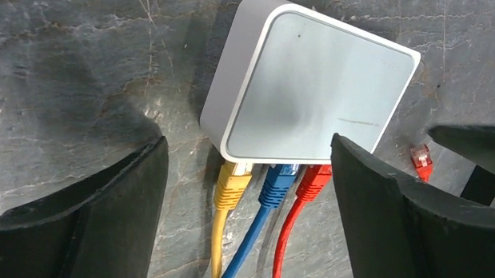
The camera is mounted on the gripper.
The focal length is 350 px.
**Question:** Wiping the photo from its left edge toward its right edge, which gets reached sooner, the yellow plug near [235, 172] or the white rectangular plastic switch?
A. the yellow plug B. the white rectangular plastic switch
**Answer:** A. the yellow plug

**Question:** Which sideways nudge to the red plug near [421, 160] is the risky one with the yellow plug near [235, 172] nearby, left or right from the camera's view?
A. right B. left
**Answer:** B. left

**Question:** Which of the red plug near [421, 160] or the white rectangular plastic switch would a right-to-left scan of the image pass over second?
A. the red plug B. the white rectangular plastic switch
**Answer:** B. the white rectangular plastic switch

**Question:** Advising a photographer using on-camera flash on two matching objects: which risks being underexposed, the red plug near [421, 160] or the yellow plug near [235, 172]?
A. the red plug B. the yellow plug
**Answer:** A. the red plug

**Question:** Suppose a haze effect is added that grows stronger toward the top of the picture; which of the red plug near [421, 160] or the white rectangular plastic switch looks hazier?
A. the white rectangular plastic switch B. the red plug
**Answer:** A. the white rectangular plastic switch

